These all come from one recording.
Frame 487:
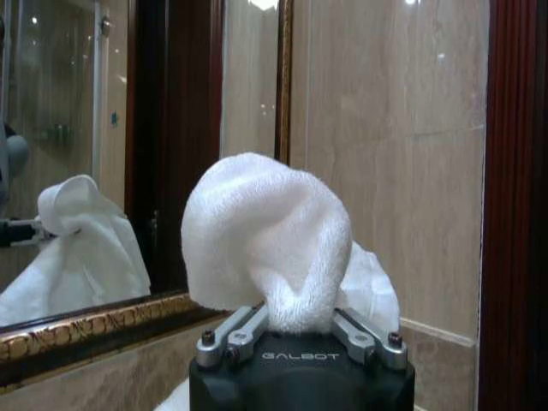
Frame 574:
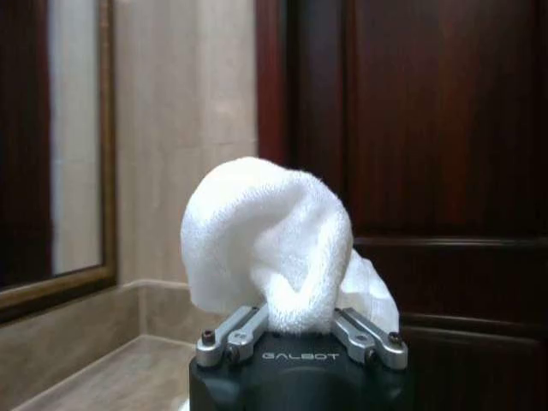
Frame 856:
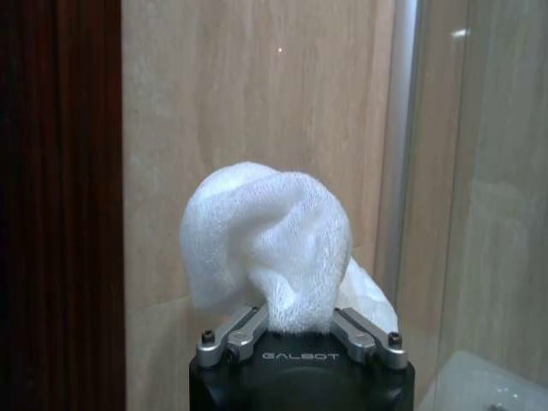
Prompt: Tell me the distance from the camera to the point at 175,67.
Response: About 286 mm.

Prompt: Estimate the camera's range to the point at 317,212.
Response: Roughly 164 mm from the viewpoint.

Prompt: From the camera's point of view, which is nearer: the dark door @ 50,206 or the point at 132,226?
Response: Closer: the dark door @ 50,206

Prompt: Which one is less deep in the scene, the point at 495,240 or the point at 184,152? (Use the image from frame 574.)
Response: The point at 495,240, it seems.

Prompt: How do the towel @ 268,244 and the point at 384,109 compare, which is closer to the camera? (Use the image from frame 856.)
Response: The towel @ 268,244 is closer to the camera.

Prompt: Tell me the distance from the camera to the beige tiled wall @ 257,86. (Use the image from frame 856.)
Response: Somewhere near 355 mm.

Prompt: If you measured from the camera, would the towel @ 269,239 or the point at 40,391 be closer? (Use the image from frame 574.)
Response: The closer one is the towel @ 269,239.

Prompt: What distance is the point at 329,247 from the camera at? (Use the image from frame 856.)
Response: It's about 158 mm away.

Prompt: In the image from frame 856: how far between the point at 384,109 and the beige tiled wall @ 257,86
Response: Close to 327 mm.

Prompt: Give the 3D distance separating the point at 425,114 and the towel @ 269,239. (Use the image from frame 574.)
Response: Estimated: 638 mm.

